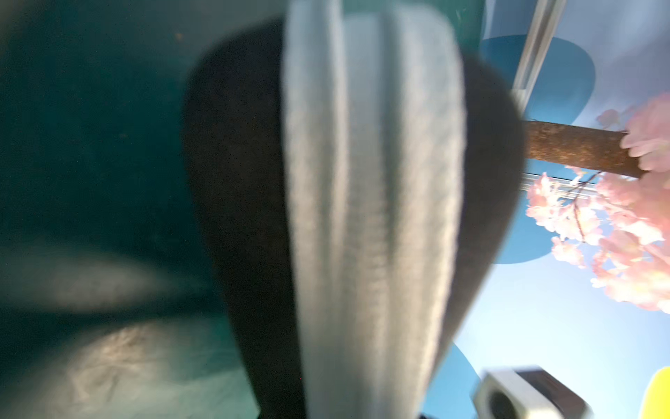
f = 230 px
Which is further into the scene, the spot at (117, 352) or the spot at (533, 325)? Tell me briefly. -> Probably the spot at (533, 325).
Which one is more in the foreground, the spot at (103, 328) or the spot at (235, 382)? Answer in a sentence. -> I'd say the spot at (103, 328).
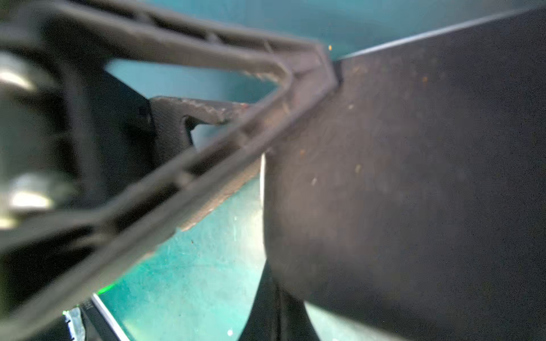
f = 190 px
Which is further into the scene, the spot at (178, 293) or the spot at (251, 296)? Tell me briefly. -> Probably the spot at (178, 293).
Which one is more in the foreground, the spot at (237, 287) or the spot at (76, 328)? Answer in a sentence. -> I'd say the spot at (237, 287).
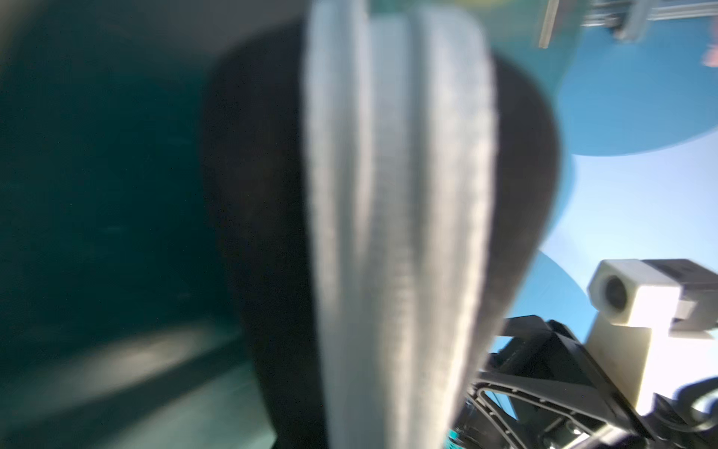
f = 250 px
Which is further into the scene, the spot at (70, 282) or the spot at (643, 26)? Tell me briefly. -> Probably the spot at (643, 26).
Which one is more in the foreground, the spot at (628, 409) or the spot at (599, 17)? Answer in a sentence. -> I'd say the spot at (628, 409).
